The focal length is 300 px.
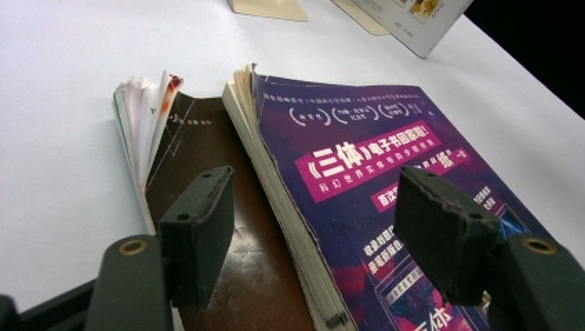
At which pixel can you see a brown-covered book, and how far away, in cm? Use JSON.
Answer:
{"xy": [261, 247], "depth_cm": 13.9}

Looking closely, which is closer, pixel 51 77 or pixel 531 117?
pixel 51 77

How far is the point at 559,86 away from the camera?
69.5cm

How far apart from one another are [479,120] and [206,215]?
1.088 ft

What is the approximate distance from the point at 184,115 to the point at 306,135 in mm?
67

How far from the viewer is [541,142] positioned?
339 millimetres

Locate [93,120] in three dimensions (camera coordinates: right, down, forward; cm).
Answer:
(-10.2, -2.3, 15.2)

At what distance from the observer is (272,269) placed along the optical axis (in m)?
0.135

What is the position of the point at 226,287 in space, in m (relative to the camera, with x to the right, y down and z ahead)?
(-0.027, 0.050, 0.123)

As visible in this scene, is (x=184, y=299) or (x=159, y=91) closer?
(x=184, y=299)

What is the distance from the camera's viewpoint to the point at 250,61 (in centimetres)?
23.0

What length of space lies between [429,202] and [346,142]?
0.325 ft

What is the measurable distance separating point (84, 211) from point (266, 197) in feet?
0.263

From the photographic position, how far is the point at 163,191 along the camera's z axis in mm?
130

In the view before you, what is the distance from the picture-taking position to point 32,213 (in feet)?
0.386

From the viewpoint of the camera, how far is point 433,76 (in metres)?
0.339

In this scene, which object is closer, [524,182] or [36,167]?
[36,167]

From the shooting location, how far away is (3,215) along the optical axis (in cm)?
11.3
